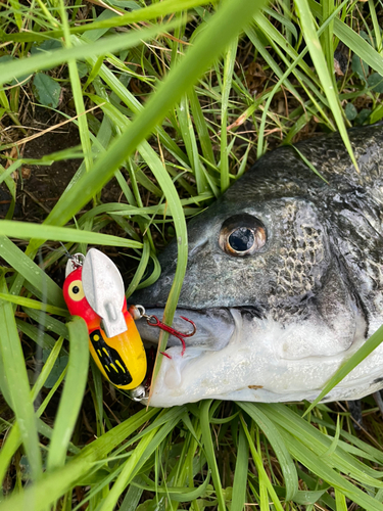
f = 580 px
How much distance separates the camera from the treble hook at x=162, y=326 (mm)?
219 mm.
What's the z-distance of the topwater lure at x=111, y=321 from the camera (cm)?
20.8 cm.
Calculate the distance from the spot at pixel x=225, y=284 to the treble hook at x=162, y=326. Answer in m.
0.028 m.
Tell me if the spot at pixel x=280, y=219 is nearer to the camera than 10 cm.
Nope.
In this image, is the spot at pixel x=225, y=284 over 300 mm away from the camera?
Nope.
